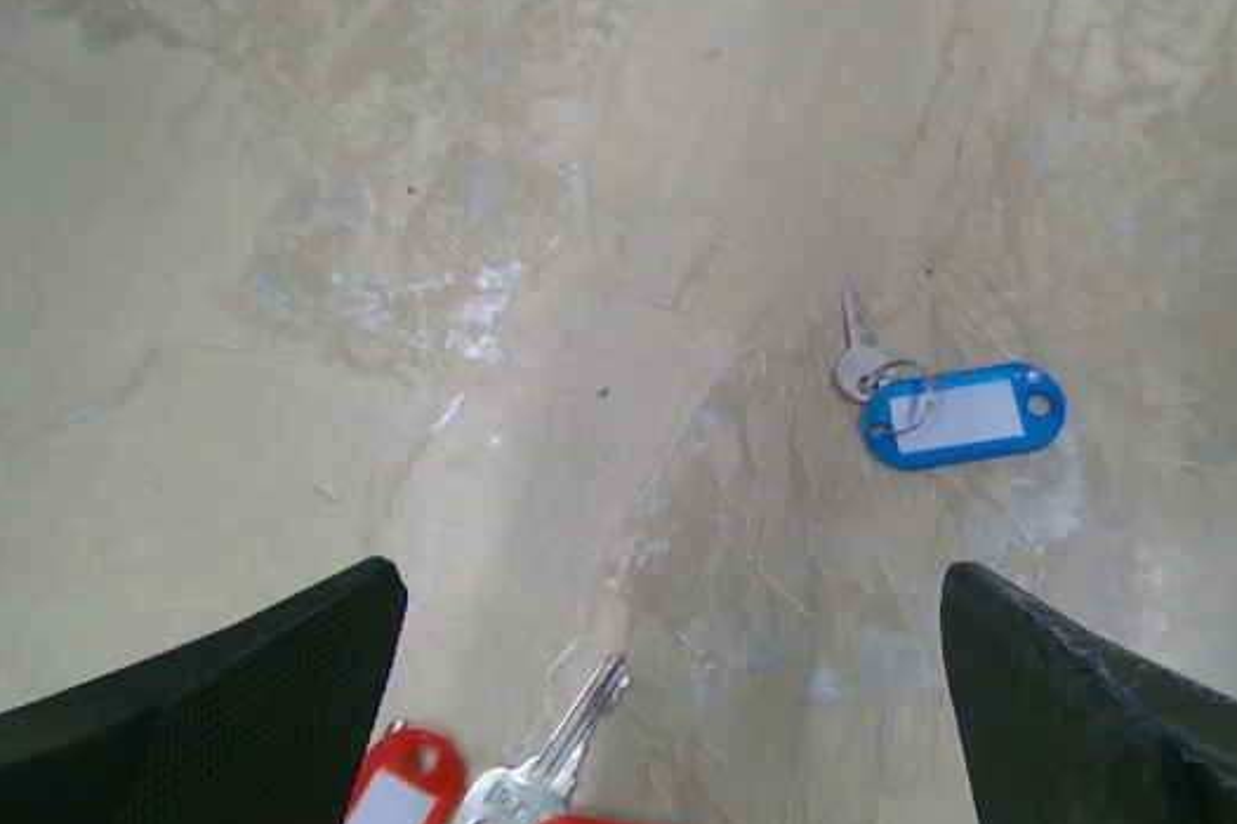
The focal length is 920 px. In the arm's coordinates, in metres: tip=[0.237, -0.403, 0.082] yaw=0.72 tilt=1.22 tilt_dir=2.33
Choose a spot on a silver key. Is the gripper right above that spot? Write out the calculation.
Silver key: at (507, 801)
Going straight down, the gripper lands at: (710, 648)
Offset right in the picture ≈ -0.044 m
Offset up in the picture ≈ -0.033 m
Picture right, in the arm's axes = (cos(yaw), sin(yaw)) = (cos(0.72), sin(0.72)) = (0.752, 0.659)
Picture up, in the arm's axes = (-sin(yaw), cos(yaw)) = (-0.659, 0.752)
Move = offset right × picture right + offset up × picture up = -0.044 × (0.752, 0.659) + (-0.033) × (-0.659, 0.752) = (-0.011, -0.054) m
Target = tip + move = (0.237, -0.403) + (-0.011, -0.054) = (0.226, -0.457) m
Distance to move = √((-0.011)² + (-0.054)²) = 0.055 m
Lined up (within 0.02 m)? 0.055 ≥ 0.02, so no
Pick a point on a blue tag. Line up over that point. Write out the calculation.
Blue tag: at (1000, 410)
Going straight down, the gripper lands at: (710, 648)
Offset right in the picture ≈ 0.069 m
Offset up in the picture ≈ 0.055 m
Picture right, in the arm's axes = (cos(yaw), sin(yaw)) = (cos(0.72), sin(0.72)) = (0.752, 0.659)
Picture up, in the arm's axes = (-sin(yaw), cos(yaw)) = (-0.659, 0.752)
Move = offset right × picture right + offset up × picture up = 0.069 × (0.752, 0.659) + 0.055 × (-0.659, 0.752) = (0.016, 0.087) m
Target = tip + move = (0.237, -0.403) + (0.016, 0.087) = (0.253, -0.316) m
Distance to move = √(0.016² + 0.087²) = 0.088 m
Lined up to begin with (within 0.02 m)? 0.088 ≥ 0.02, so no
